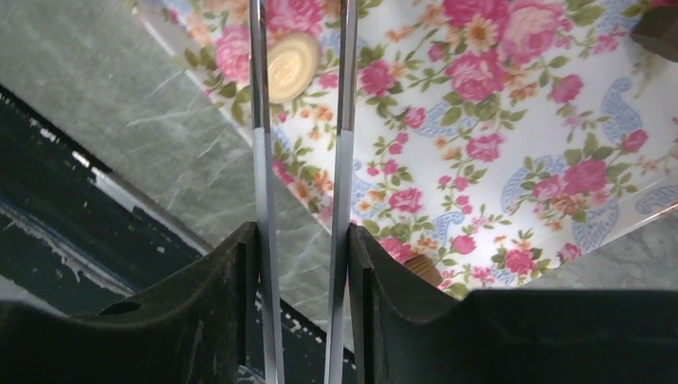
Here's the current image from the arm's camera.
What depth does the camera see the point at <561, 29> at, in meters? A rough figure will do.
0.20 meters
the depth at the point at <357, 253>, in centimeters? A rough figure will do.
11 centimeters
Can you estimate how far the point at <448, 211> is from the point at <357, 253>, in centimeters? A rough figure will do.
15 centimeters
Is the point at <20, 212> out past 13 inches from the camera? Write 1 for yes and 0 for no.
0
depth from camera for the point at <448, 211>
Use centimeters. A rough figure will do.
25 centimeters
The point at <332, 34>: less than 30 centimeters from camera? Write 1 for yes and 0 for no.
1
